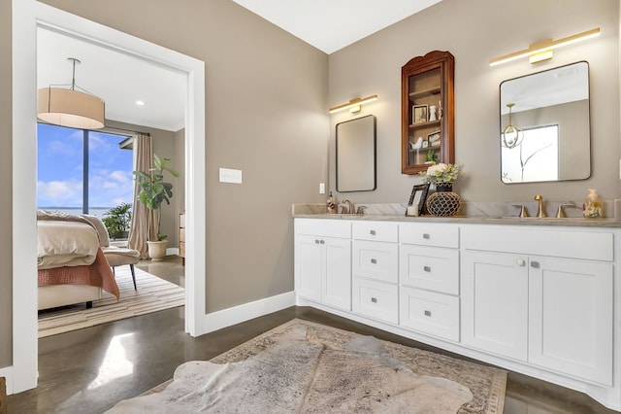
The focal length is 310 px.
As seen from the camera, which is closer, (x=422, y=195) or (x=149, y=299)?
(x=422, y=195)

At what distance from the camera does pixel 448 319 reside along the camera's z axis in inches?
81.7

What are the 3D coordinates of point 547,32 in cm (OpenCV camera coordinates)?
(168, -123, 217)

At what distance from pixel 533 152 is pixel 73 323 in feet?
12.8

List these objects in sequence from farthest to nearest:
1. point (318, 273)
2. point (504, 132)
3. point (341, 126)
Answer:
1. point (341, 126)
2. point (318, 273)
3. point (504, 132)

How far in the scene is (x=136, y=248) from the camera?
614 cm

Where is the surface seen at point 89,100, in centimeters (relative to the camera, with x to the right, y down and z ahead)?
(-247, -119, 343)

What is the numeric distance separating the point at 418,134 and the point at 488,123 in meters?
0.59

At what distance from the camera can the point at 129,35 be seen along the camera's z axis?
2.06m

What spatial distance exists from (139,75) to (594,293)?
500cm

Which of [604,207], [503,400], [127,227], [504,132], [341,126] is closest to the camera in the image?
[503,400]

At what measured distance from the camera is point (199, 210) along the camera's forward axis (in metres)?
2.40

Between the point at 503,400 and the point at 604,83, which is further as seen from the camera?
the point at 604,83

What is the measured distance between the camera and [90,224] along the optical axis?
327 centimetres

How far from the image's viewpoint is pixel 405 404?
148 cm

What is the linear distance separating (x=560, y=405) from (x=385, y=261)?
1.23 m

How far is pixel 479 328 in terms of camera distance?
6.39 ft

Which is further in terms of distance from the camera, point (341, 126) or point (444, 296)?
point (341, 126)

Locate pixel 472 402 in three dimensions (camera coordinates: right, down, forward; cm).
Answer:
(80, 97, 152)

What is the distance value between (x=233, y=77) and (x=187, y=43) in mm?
431

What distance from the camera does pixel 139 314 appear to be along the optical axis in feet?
9.39

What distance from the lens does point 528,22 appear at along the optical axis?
2.25 m

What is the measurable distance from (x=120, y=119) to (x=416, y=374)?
6.56m
